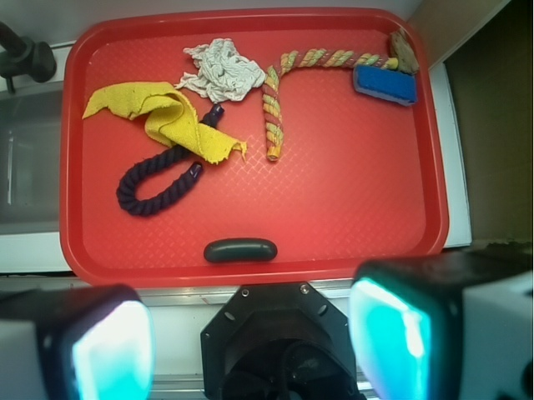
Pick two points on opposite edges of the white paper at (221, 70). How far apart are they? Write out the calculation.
Real size ≈ 8.4 cm
Endpoints: (192, 59), (259, 86)
Apparent size = √((259 − 192)² + (86 − 59)²) = 72 px
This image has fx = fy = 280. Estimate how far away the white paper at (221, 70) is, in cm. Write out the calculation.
Depth = focal length × real size / apparent size = 280 × 8.4 / 72 = 32.7 cm
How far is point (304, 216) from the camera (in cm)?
29.7
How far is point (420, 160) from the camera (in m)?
0.301
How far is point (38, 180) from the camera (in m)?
0.310
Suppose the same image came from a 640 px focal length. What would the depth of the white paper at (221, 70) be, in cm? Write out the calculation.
Depth = focal length × real size / apparent size = 640 × 8.4 / 72 = 74.7 cm
